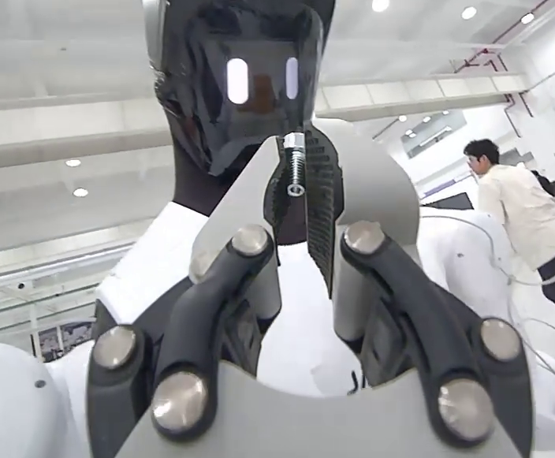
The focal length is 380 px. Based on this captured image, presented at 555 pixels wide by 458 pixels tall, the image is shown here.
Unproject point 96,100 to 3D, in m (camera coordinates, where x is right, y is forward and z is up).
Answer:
(-2.446, 5.100, 1.696)

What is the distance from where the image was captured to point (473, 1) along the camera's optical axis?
5285mm

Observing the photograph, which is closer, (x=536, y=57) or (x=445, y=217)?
(x=445, y=217)

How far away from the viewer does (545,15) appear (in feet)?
19.438

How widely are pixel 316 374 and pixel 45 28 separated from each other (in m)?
5.112

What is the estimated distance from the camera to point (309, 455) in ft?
0.197

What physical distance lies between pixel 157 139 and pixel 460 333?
217.93 inches

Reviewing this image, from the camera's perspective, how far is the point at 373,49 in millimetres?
5877

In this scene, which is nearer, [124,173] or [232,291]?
[232,291]

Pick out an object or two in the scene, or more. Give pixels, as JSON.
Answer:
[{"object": "small threaded screw", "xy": [293, 161]}]

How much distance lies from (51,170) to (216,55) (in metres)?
6.180

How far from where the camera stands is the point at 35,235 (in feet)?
20.881

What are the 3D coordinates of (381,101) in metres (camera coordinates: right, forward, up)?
(1.790, 6.432, 2.262)

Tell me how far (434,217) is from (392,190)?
36.8cm

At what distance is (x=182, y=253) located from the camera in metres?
0.322

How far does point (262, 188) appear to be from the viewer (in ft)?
0.350

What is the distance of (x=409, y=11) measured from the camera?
5.220 m

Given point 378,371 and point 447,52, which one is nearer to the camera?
point 378,371
